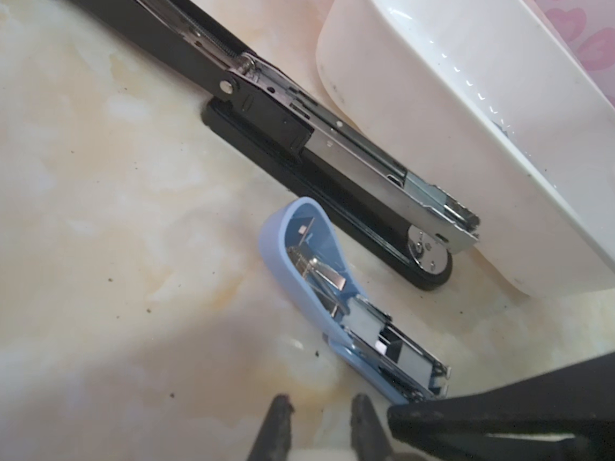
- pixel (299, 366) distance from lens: 5.9 inches
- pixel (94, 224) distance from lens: 5.3 inches
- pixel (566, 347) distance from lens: 9.4 inches
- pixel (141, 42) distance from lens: 6.1 inches
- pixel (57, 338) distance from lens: 4.6 inches
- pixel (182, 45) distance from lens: 5.9 inches
